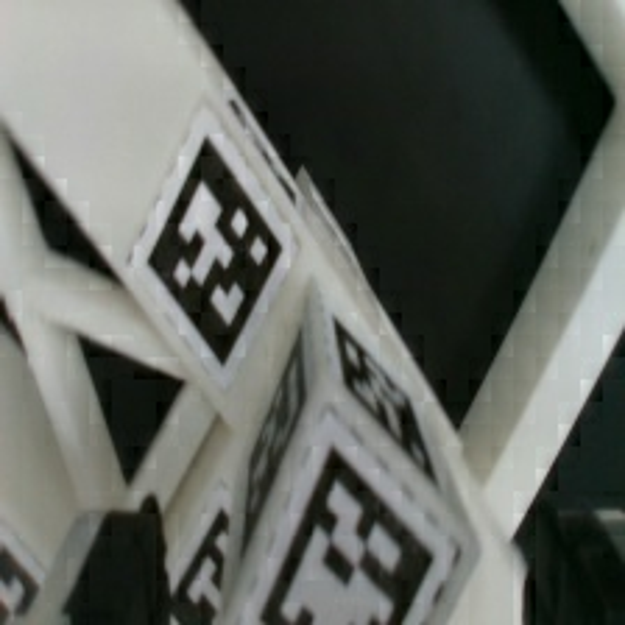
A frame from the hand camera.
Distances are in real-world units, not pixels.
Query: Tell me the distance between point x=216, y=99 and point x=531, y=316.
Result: 16.5 centimetres
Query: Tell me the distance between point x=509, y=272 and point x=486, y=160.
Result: 3.2 centimetres
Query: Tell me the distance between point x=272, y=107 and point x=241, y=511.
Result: 12.5 centimetres
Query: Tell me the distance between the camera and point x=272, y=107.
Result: 18.4 centimetres
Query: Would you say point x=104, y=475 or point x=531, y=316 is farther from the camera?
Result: Point x=531, y=316
